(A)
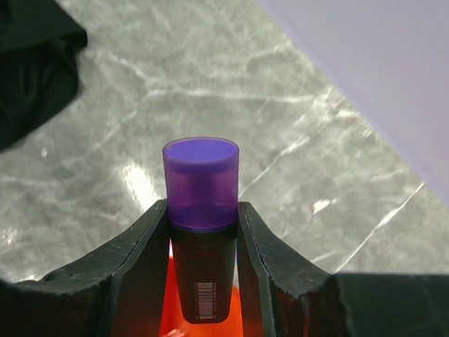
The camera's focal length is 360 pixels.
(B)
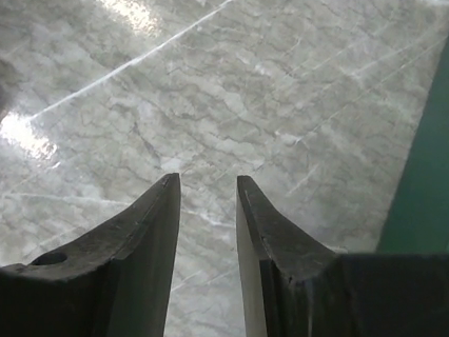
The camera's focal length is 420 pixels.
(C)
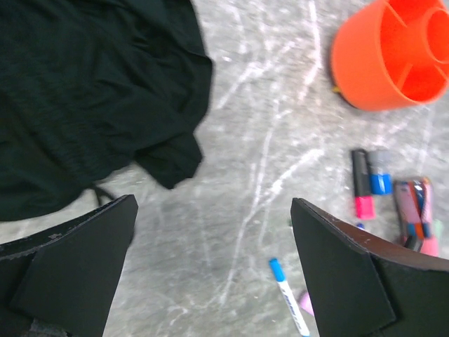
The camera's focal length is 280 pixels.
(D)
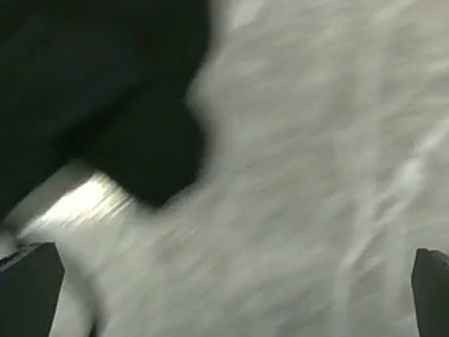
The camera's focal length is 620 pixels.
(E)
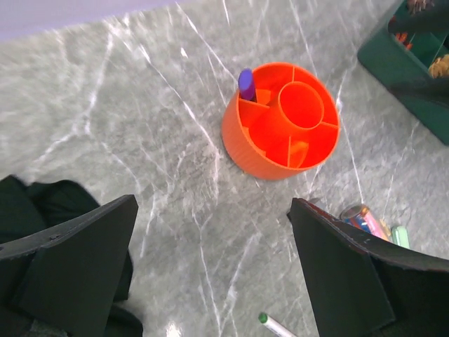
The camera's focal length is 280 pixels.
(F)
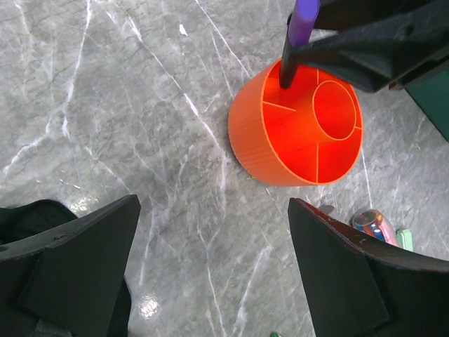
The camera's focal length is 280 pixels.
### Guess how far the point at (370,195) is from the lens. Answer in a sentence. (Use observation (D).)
The point at (370,195) appears at a camera distance of 35.3 cm.

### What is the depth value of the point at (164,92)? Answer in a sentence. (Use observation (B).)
From the lens, the point at (164,92) is about 26.0 cm away.

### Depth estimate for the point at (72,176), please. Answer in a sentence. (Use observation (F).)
The depth at the point at (72,176) is 28.3 cm.

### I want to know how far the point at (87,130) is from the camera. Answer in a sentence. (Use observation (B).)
The camera is separated from the point at (87,130) by 26.1 cm.

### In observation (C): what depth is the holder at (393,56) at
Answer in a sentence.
The depth at the holder at (393,56) is 34.0 cm.

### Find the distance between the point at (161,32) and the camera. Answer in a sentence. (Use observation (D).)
Seen from the camera, the point at (161,32) lies at a depth of 33.9 cm.

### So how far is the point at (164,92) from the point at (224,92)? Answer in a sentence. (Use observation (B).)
As the crow flies, the point at (164,92) to the point at (224,92) is 3.8 cm.

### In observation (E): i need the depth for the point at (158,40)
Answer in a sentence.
The z-distance from the camera to the point at (158,40) is 42.9 cm.

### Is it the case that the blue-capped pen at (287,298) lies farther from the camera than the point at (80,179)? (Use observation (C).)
yes

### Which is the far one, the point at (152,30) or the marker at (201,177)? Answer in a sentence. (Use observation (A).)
Of the two, the point at (152,30) and the marker at (201,177), the farther is the point at (152,30).

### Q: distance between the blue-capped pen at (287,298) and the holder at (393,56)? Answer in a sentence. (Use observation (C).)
Between the blue-capped pen at (287,298) and the holder at (393,56), the distance is 34.0 cm.

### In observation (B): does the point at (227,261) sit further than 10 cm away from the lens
yes

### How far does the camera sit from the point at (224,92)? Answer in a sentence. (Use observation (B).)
The distance between the lens and the point at (224,92) is 26.2 cm.

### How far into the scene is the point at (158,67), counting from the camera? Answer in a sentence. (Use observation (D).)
Looking through the camera, the point at (158,67) is about 29.1 cm away.

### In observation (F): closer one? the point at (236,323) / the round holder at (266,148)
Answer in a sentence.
Between the point at (236,323) and the round holder at (266,148), the one more in the foreground is the round holder at (266,148).

